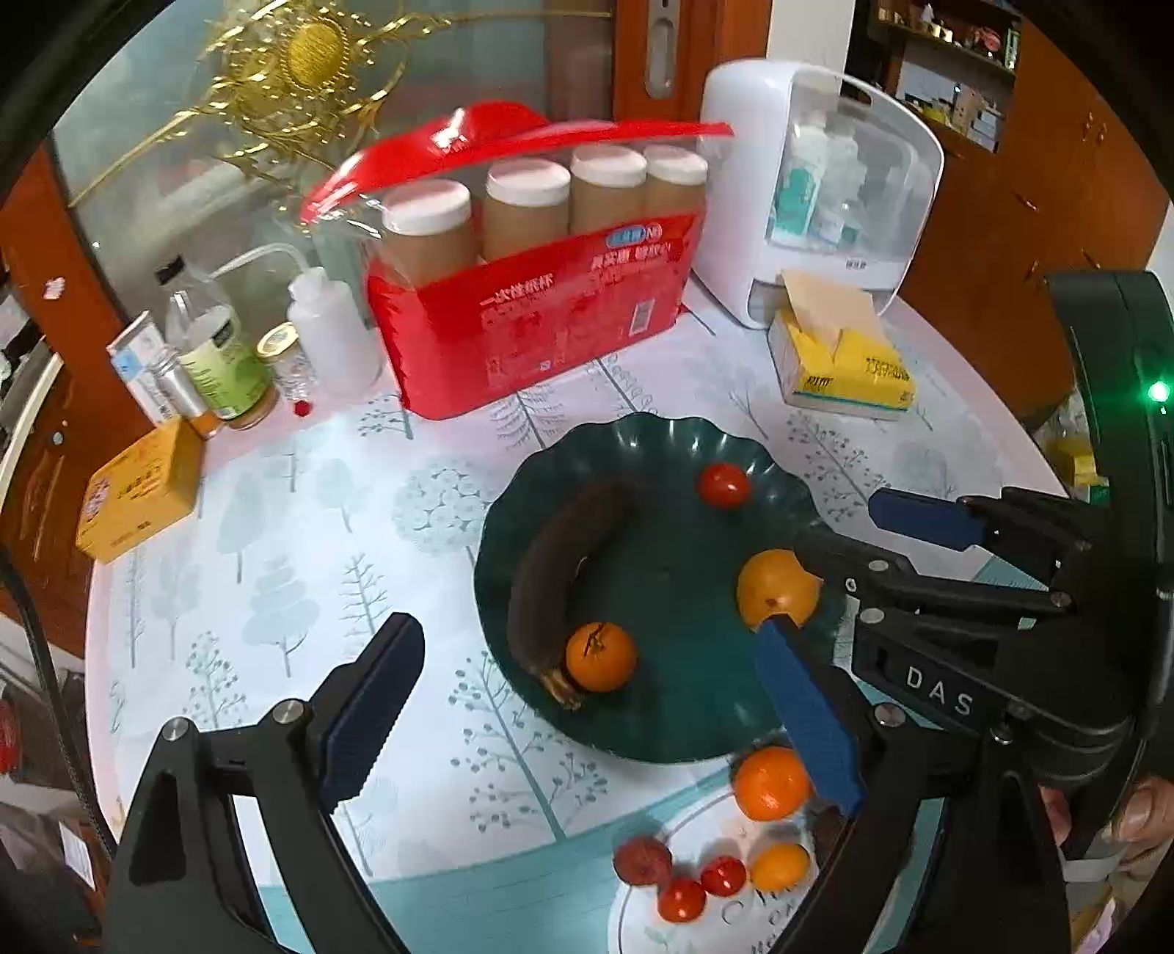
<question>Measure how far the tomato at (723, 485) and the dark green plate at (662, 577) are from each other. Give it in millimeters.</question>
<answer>76 mm</answer>
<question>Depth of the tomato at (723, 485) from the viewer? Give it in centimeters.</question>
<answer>29.8 cm</answer>
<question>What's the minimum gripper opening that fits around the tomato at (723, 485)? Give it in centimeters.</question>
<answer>3.8 cm</answer>
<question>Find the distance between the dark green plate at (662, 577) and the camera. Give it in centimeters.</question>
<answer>28.6 cm</answer>
